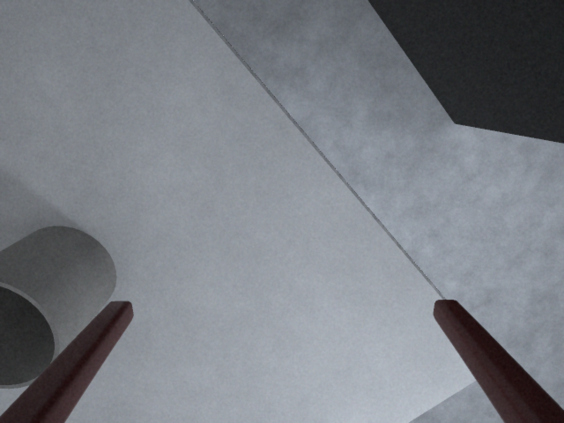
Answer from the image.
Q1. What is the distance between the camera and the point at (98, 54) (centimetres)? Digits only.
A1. 24.8

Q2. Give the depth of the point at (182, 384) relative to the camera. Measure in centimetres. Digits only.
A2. 34.2

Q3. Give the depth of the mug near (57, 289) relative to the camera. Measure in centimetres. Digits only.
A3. 23.2

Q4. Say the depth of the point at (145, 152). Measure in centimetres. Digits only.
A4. 27.1

